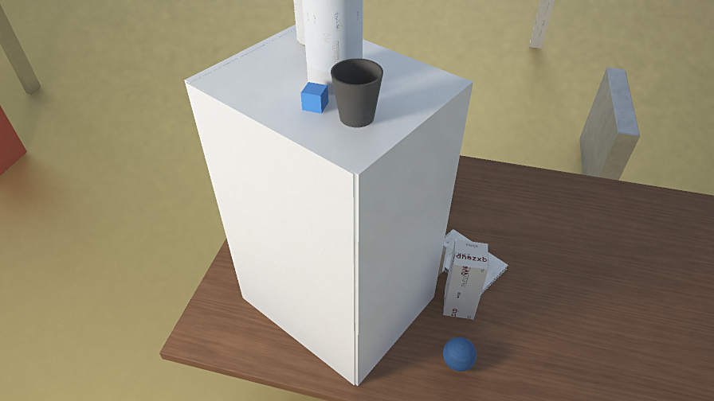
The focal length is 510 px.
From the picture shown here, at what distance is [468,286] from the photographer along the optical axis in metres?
1.12

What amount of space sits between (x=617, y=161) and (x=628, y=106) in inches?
9.89

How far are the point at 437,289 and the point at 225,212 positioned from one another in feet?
1.82

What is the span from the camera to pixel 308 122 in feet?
2.46

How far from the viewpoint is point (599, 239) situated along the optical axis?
4.535 ft

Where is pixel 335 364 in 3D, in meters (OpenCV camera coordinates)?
(-0.047, 0.349, 1.093)

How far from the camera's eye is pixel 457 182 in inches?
60.81

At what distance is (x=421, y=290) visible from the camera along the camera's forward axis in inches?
44.83

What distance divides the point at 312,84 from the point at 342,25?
0.315 feet

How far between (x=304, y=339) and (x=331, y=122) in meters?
0.57

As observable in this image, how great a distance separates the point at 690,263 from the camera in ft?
4.34

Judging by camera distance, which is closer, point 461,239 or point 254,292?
point 254,292

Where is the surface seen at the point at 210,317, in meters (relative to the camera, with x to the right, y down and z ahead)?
(-0.344, 0.276, 1.208)

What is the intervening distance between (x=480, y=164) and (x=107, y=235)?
1632mm

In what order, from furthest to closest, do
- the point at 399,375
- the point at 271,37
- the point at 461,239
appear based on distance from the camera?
the point at 461,239 > the point at 399,375 > the point at 271,37

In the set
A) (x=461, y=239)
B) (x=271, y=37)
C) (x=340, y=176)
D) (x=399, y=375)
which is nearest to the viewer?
(x=340, y=176)

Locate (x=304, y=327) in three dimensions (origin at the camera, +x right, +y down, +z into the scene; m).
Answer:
(-0.111, 0.269, 1.088)

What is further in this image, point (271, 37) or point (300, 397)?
point (300, 397)

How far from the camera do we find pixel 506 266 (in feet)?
4.26

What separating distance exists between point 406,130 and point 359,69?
0.11 metres

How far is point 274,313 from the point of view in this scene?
1161 mm

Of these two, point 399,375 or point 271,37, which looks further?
point 399,375

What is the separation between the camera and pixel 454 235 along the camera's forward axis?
1373mm
